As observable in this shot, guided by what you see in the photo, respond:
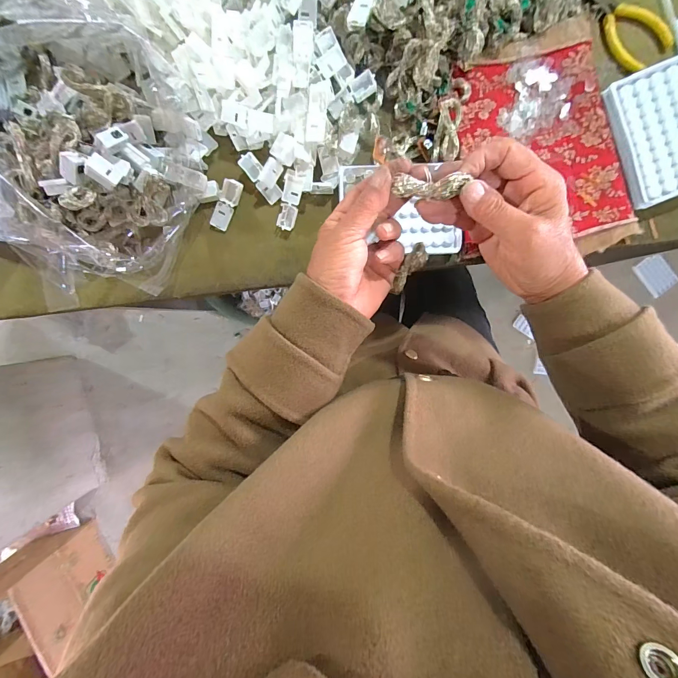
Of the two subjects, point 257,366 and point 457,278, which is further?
point 457,278

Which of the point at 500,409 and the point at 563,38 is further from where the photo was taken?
the point at 563,38

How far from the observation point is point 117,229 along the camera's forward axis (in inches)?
13.96

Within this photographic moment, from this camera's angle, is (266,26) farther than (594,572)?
Yes

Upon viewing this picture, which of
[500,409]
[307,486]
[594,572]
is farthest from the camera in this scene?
[500,409]

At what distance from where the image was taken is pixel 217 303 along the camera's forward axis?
0.890 meters

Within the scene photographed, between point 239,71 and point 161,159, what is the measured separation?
0.119 metres

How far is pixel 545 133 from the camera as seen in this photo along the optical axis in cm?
35.1

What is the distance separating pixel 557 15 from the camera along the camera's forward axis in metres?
0.334

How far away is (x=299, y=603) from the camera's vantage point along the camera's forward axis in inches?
6.20

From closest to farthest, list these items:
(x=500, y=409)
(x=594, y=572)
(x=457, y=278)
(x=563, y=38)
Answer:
1. (x=594, y=572)
2. (x=500, y=409)
3. (x=563, y=38)
4. (x=457, y=278)

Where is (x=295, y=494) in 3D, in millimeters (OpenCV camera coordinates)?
(-26, 95, 202)

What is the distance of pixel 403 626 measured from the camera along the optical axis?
0.130 metres

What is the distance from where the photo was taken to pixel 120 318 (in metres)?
1.036

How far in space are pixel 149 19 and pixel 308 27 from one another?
0.147 meters

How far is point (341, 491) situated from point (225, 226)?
0.308 metres

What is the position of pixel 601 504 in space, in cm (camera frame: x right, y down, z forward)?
(14.2, 9.0, 17.8)

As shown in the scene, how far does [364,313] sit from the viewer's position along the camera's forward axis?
0.269 meters

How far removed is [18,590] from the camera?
84.8cm

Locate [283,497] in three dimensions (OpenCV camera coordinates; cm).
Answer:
(-3.3, 9.5, 19.8)

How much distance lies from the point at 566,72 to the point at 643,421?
0.350 m

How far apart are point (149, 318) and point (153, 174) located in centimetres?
85.4

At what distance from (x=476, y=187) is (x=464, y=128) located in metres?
0.159
